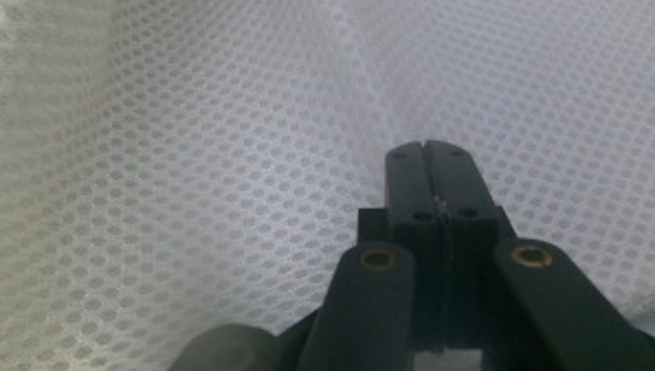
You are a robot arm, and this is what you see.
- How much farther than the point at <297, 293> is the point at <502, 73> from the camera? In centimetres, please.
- Roughly 4.5 cm.
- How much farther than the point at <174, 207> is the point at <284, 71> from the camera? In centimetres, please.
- Roughly 3.1 cm.
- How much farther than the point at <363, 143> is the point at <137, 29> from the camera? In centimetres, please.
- Roughly 2.4 cm.
